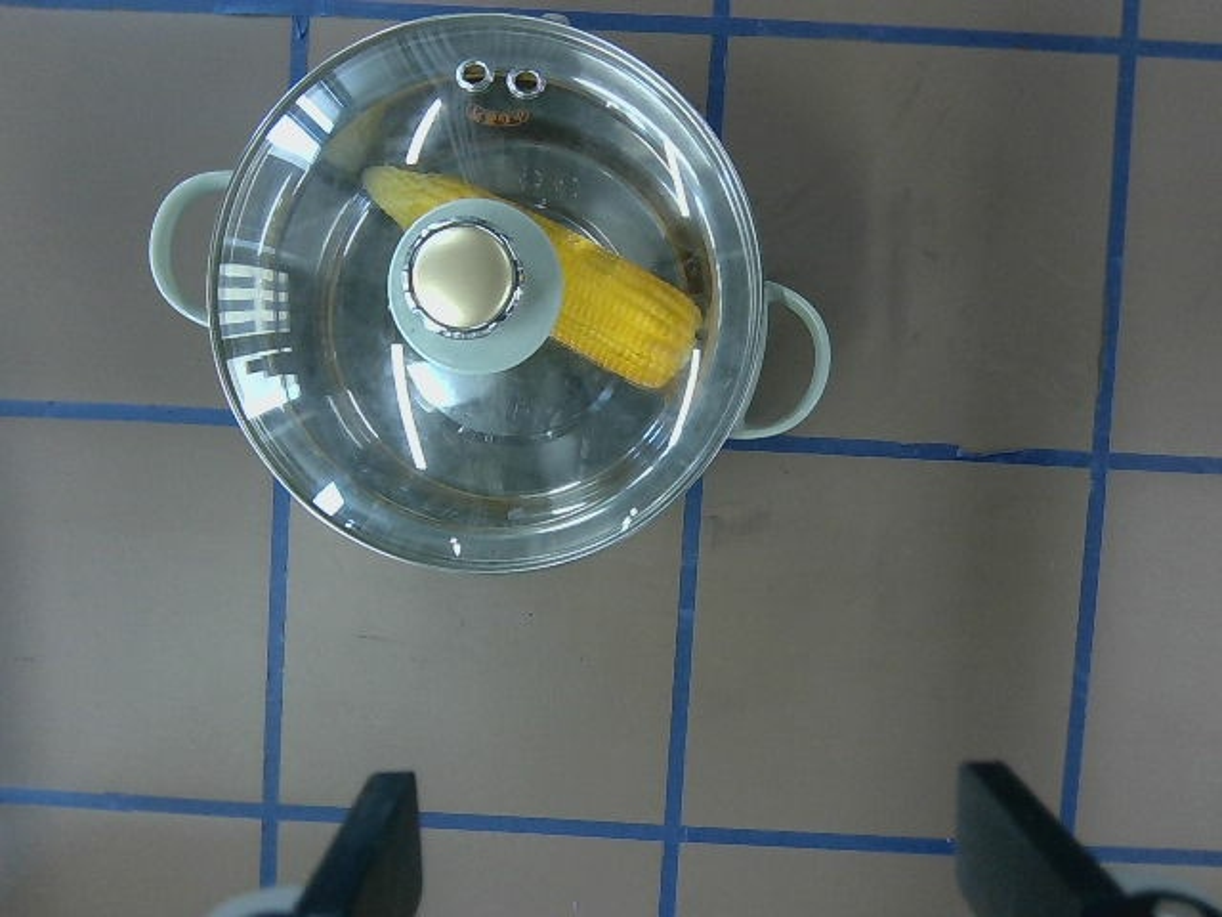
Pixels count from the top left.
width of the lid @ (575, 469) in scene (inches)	9.7
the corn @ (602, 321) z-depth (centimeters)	42.0
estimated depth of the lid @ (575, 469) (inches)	17.4
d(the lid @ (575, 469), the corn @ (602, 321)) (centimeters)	7.5
